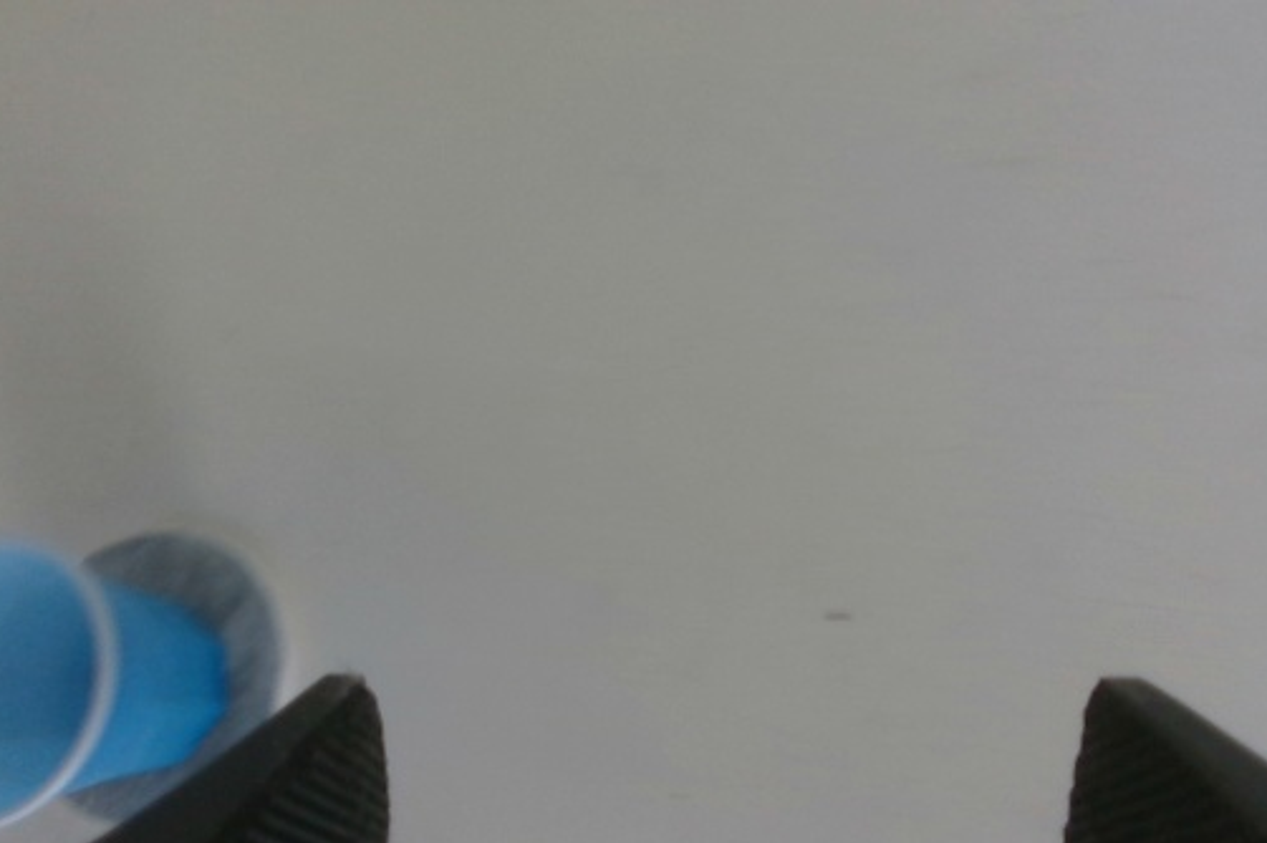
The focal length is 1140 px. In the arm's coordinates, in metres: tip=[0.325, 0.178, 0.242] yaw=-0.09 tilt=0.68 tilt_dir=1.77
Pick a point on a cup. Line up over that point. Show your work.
Cup: at (8, 687)
Going straight down, the gripper lands at: (870, 784)
Offset right in the image ≈ -0.227 m
Offset up in the image ≈ 0.024 m
Image right, in the arm's axes = (cos(yaw), sin(yaw)) = (cos(-0.09), sin(-0.09)) = (0.996, -0.090)
Image up, in the arm's axes = (-sin(yaw), cos(yaw)) = (0.090, 0.996)
Move = offset right × image right + offset up × image up = -0.227 × (0.996, -0.090) + 0.024 × (0.090, 0.996) = (-0.224, 0.044) m
Target = tip + move = (0.325, 0.178) + (-0.224, 0.044) = (0.101, 0.222) m
Length of the move = √((-0.224)² + 0.044²) = 0.228 m
Lined up already (within 0.02 m)? 0.228 ≥ 0.02, so no
